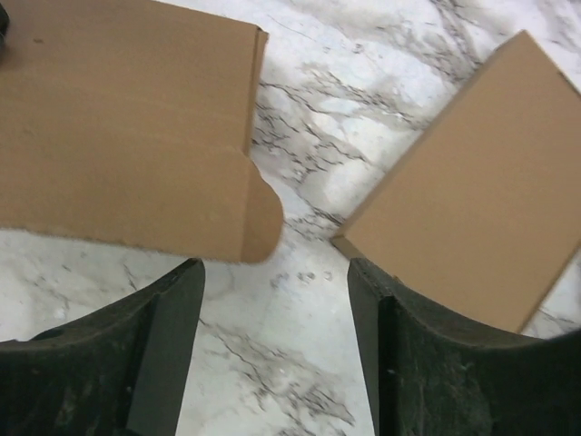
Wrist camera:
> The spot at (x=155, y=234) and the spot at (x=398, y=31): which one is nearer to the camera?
Of the spot at (x=398, y=31) and the spot at (x=155, y=234), the one nearer the lens is the spot at (x=155, y=234).
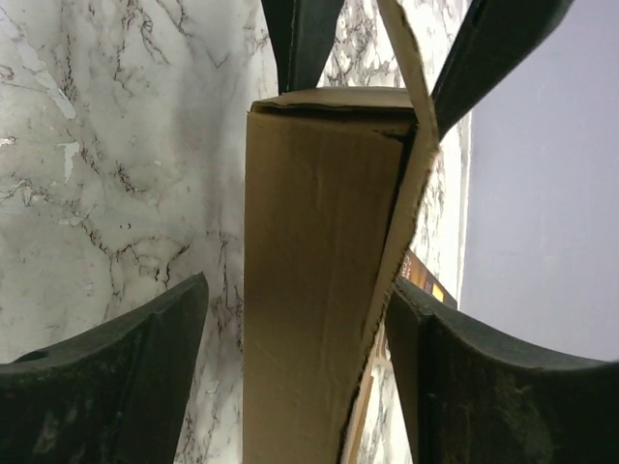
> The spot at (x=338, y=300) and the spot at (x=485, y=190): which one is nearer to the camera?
Of the spot at (x=485, y=190) and the spot at (x=338, y=300), the one nearer the lens is the spot at (x=338, y=300).
